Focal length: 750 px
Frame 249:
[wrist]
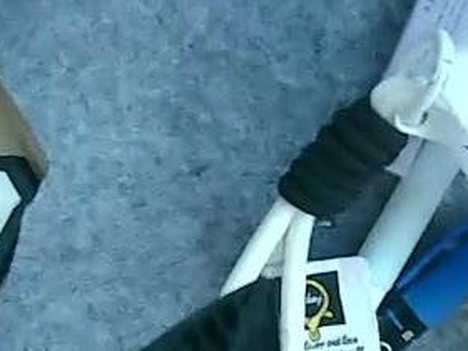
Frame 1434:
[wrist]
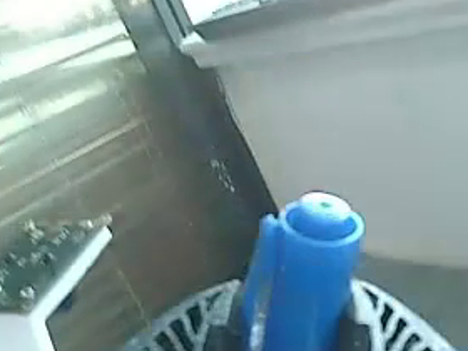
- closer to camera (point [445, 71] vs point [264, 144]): Point [445, 71]
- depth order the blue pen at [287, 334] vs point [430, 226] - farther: Point [430, 226]
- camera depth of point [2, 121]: 749 mm
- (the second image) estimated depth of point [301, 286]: 117 mm
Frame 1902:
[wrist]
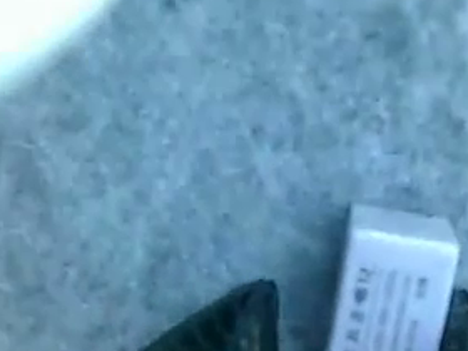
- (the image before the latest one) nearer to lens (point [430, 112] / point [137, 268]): Point [430, 112]
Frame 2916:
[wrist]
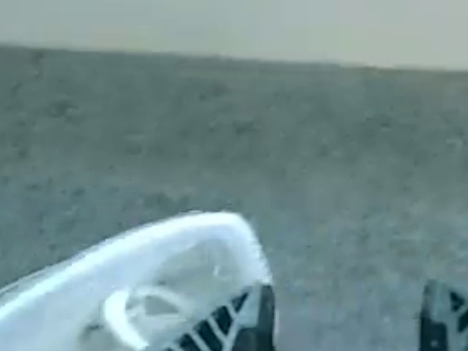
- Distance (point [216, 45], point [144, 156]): 101 mm
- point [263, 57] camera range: 468 mm
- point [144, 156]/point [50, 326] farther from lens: Point [144, 156]
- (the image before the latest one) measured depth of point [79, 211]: 124 mm
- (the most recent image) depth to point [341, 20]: 438 mm
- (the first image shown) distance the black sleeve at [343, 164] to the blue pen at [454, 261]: 43 mm
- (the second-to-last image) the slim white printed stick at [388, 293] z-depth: 105 mm
